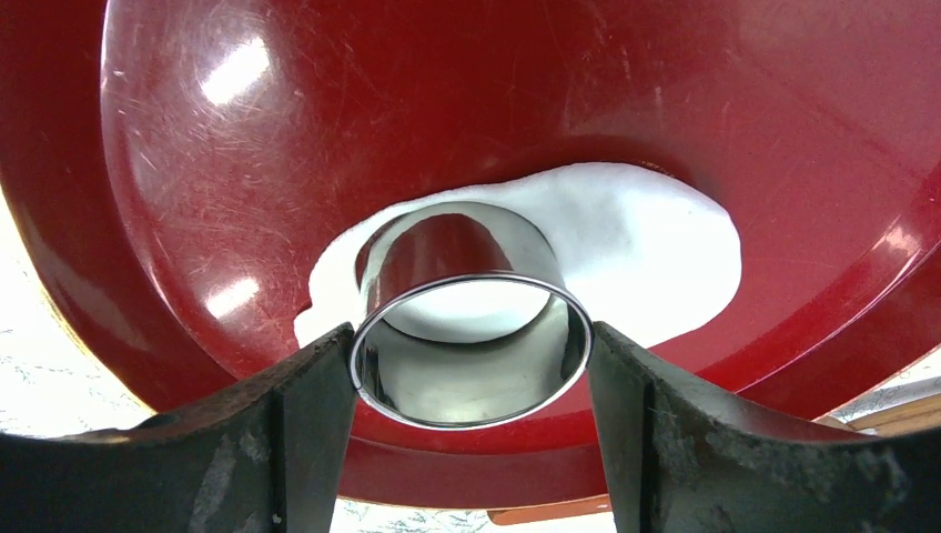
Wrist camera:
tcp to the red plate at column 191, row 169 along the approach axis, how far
About 2cm
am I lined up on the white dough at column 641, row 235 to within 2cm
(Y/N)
N
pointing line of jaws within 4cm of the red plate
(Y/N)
N
